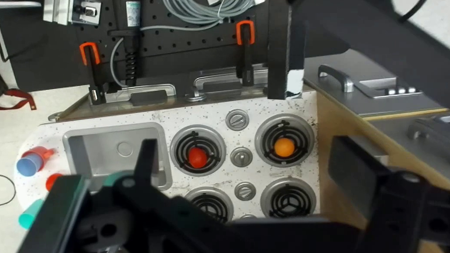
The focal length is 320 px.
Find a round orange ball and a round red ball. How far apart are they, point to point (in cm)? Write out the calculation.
Round orange ball: pixel (284, 146), depth ≈ 70.3 cm
Round red ball: pixel (198, 157), depth ≈ 71.7 cm
Offset across the image ≈ 19.3 cm
Depth offset = 71.7 - 70.3 = 1.4 cm
Total distance = √(offset across the image² + depth offset²) = √(19.3² + 1.4²) = 19.4 cm
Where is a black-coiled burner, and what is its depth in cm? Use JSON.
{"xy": [192, 139], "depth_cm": 73.7}
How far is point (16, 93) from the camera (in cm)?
131.7
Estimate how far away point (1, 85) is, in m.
1.30
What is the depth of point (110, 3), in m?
0.52
